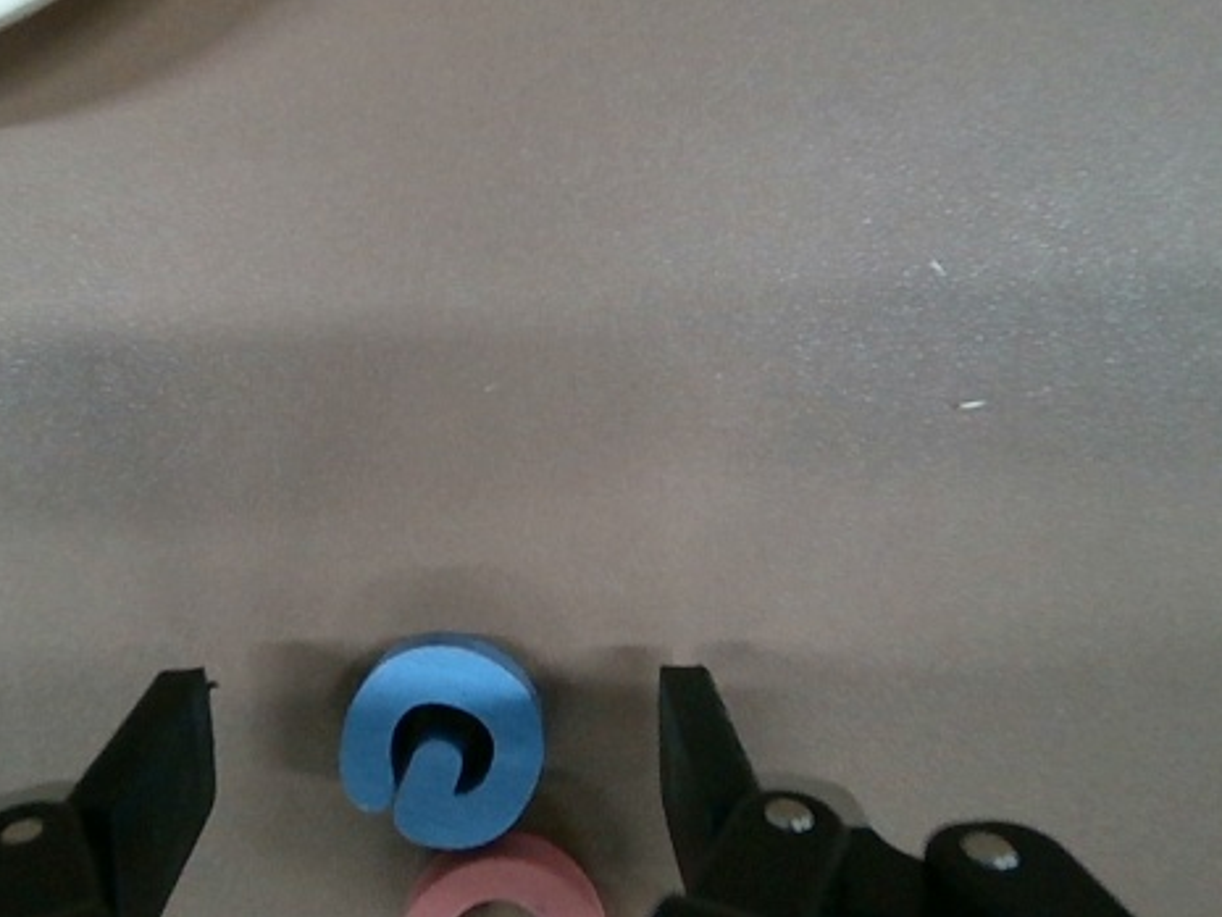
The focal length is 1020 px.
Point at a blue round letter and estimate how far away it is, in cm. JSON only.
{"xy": [440, 739], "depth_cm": 15.9}
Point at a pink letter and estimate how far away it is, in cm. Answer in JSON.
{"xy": [505, 910], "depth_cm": 16.4}
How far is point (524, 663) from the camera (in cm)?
16.5
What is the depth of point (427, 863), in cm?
16.5
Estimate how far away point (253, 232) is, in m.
0.168
